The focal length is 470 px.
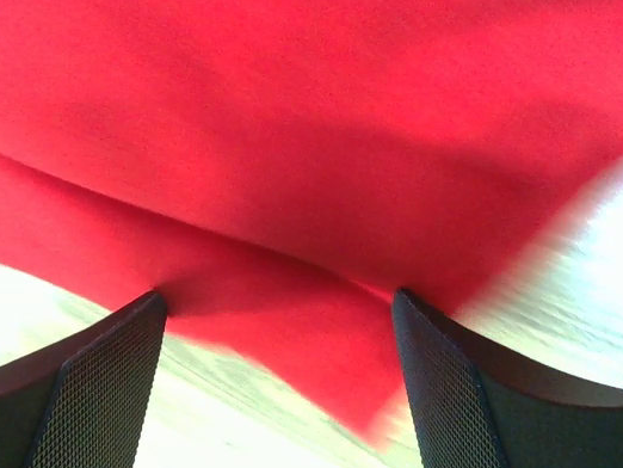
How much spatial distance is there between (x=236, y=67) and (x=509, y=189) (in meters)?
0.08

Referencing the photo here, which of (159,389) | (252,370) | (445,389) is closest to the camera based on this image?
(445,389)

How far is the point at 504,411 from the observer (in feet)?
0.23

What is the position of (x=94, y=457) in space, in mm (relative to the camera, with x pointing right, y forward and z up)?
(-46, 96, -47)

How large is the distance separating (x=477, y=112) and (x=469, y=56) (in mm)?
14

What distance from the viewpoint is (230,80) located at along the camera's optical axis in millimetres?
128

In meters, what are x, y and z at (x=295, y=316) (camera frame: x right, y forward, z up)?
(-0.006, 0.164, -0.029)

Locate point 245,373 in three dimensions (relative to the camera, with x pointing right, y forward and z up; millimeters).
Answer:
(-32, 221, -66)

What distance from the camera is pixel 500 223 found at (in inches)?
5.17

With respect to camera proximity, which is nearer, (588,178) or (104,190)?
(588,178)

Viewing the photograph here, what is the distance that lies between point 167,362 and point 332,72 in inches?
7.33

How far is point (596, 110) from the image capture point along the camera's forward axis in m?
0.11

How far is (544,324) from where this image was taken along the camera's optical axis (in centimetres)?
14.4

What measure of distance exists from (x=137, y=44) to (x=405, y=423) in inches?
6.65

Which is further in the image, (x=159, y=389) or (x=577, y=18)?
(x=159, y=389)

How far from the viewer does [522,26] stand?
0.10 meters

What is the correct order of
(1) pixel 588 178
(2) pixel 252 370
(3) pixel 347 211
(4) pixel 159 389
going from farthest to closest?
(4) pixel 159 389
(2) pixel 252 370
(3) pixel 347 211
(1) pixel 588 178

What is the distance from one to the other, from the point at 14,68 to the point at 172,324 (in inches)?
3.99

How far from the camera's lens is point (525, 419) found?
0.06 metres

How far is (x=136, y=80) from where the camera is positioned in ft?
0.44

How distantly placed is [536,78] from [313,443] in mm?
188

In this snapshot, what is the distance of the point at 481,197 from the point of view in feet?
0.42
